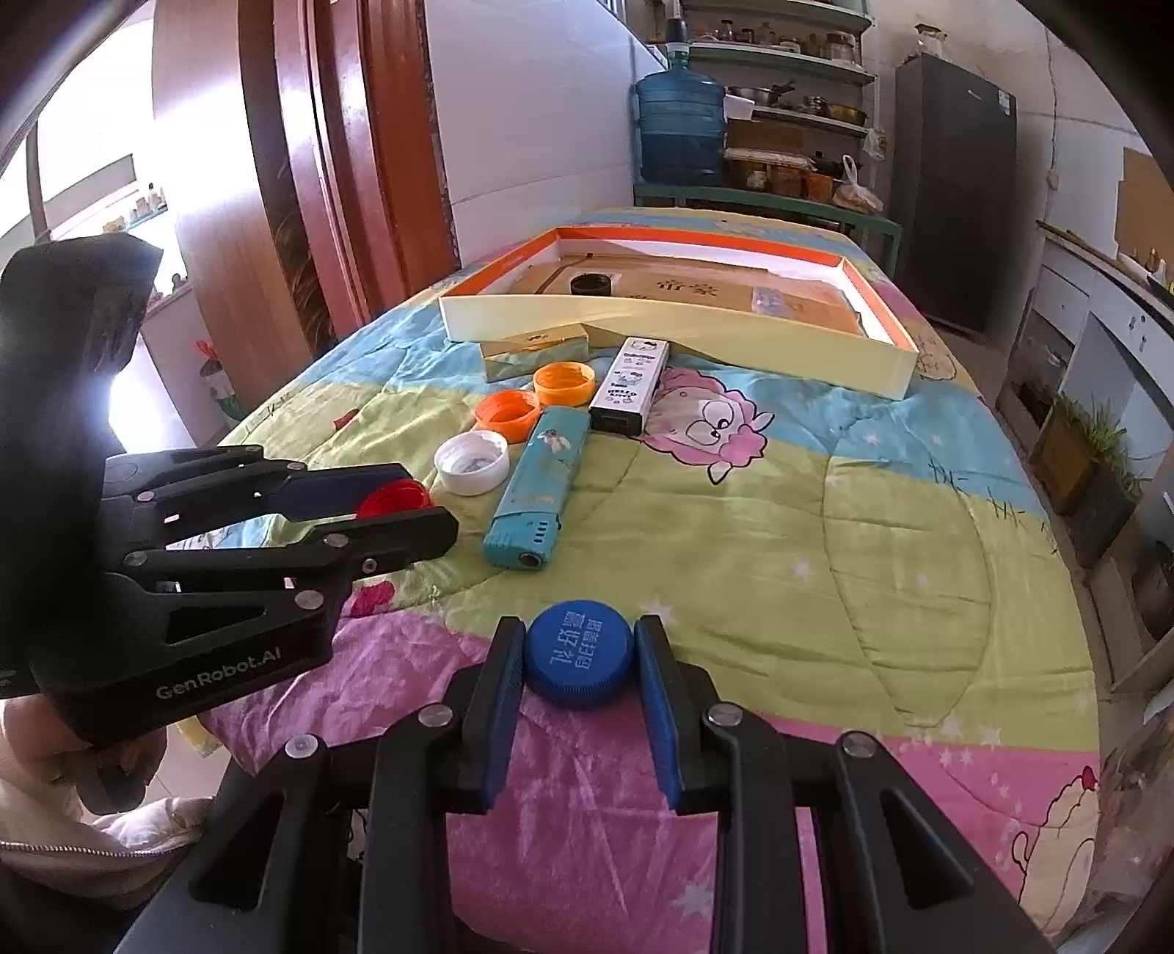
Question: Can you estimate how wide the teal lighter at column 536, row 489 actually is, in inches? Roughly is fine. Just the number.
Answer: 1

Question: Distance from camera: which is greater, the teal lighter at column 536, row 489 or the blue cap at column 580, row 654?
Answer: teal lighter

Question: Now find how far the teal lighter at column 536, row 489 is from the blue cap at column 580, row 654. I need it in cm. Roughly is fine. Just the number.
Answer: 7

